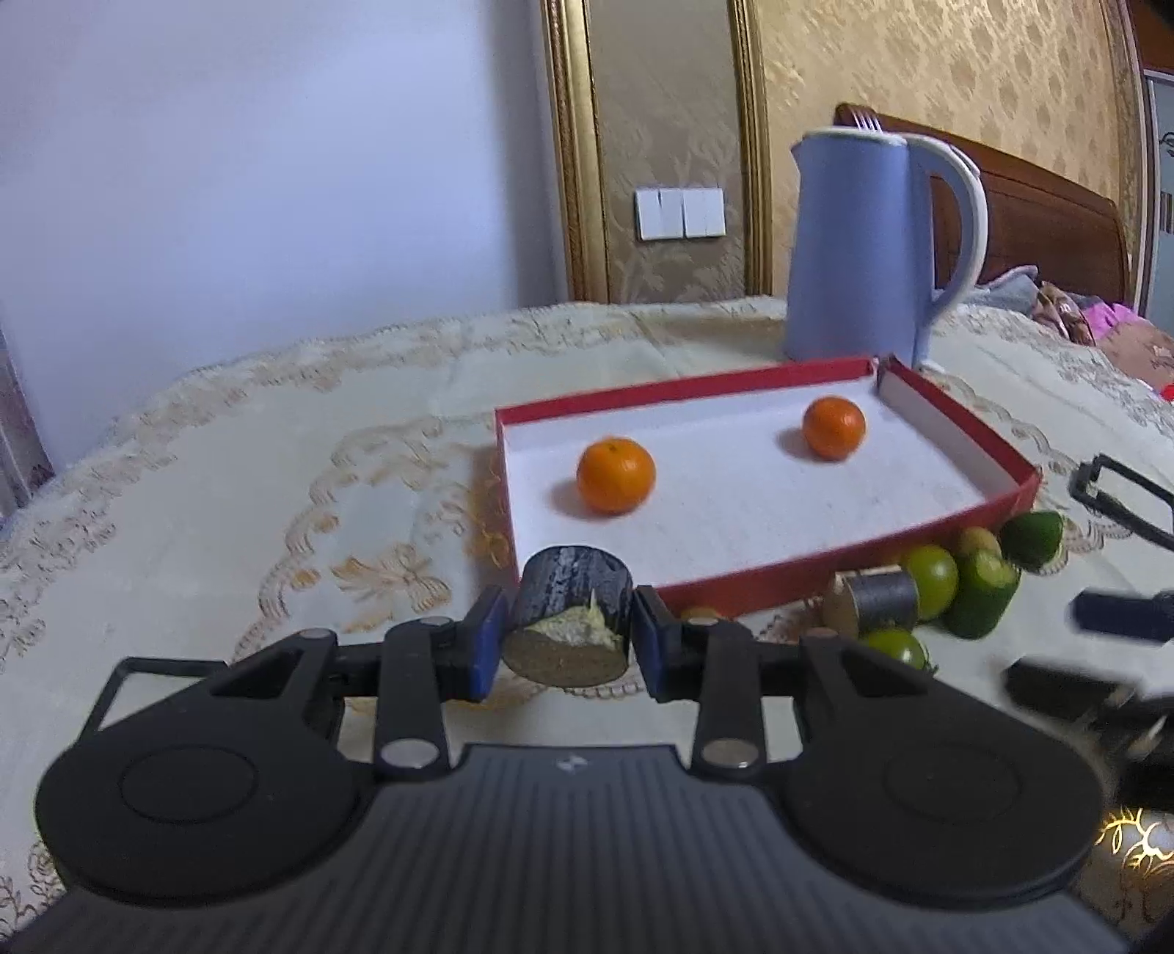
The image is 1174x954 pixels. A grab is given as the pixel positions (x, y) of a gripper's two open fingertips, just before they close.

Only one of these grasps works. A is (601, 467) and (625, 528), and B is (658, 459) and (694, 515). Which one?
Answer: A

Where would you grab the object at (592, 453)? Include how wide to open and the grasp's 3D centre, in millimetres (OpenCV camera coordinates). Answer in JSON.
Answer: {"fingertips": [[554, 481], [687, 501]], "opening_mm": 81, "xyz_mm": [28, 16, 315]}

